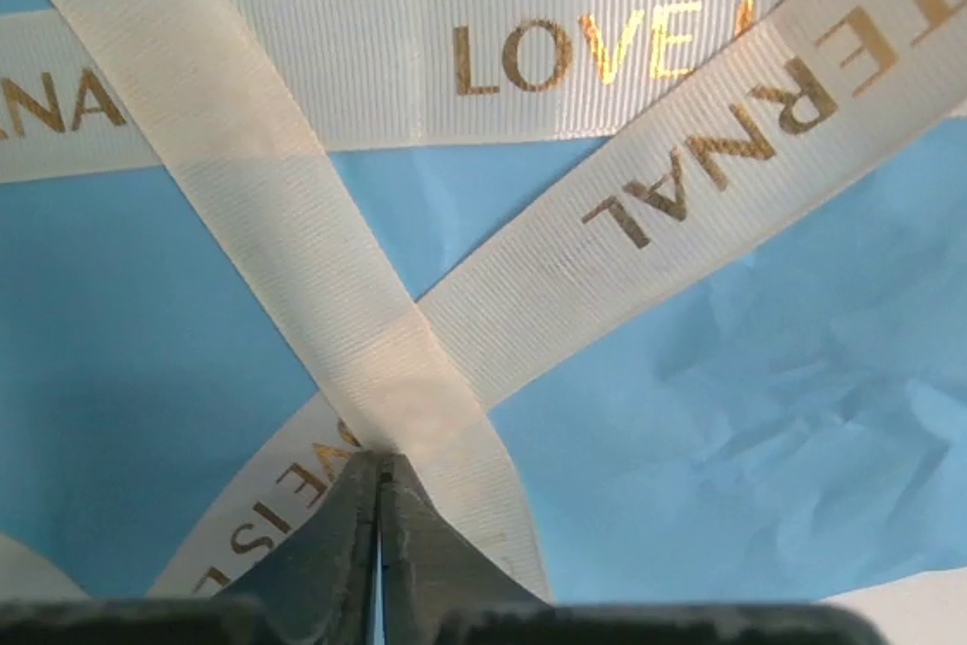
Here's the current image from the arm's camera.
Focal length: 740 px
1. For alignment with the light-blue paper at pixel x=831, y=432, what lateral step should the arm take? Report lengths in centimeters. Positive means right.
8.0
